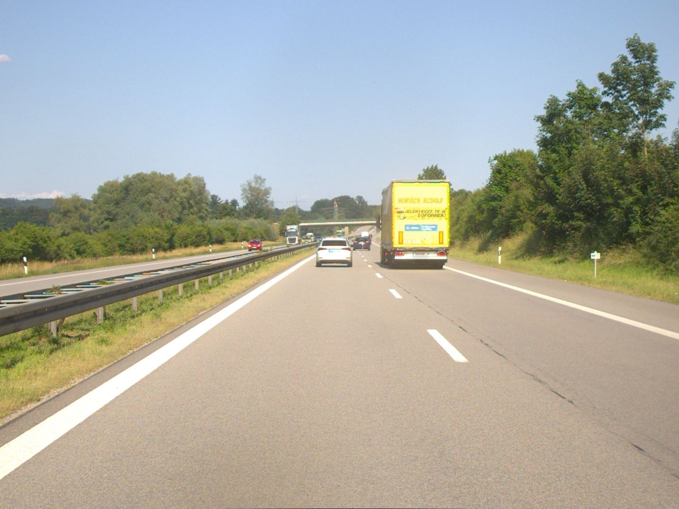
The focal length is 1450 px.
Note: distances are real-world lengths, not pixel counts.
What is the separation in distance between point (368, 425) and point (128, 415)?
2.05 m

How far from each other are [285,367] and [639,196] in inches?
1681

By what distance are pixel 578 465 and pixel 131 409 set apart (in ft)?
14.9

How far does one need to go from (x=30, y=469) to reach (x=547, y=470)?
3391 mm

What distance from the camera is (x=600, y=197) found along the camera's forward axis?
7016cm

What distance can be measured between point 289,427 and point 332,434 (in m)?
0.52

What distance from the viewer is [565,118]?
78.7m

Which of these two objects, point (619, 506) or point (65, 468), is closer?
point (619, 506)

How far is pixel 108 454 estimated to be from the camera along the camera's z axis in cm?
1025

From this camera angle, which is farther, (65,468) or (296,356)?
(296,356)

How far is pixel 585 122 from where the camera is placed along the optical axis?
76.8m

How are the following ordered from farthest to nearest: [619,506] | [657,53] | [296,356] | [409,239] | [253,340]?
[409,239] → [657,53] → [253,340] → [296,356] → [619,506]

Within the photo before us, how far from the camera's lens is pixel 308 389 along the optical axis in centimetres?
1443

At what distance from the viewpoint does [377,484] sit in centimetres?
897

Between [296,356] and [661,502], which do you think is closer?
[661,502]

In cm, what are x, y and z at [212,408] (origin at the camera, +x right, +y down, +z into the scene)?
(-111, 135, 1279)

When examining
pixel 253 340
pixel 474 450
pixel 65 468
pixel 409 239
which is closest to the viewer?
pixel 65 468

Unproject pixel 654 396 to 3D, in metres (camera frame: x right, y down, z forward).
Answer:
(3.01, 1.35, 13.91)

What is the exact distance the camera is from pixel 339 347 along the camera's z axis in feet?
64.8

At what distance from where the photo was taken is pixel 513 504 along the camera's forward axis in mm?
8280

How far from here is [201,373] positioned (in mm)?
15976

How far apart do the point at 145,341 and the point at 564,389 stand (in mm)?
7626

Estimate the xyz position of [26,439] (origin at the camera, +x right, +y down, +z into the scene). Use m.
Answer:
(-2.33, 1.36, 10.82)
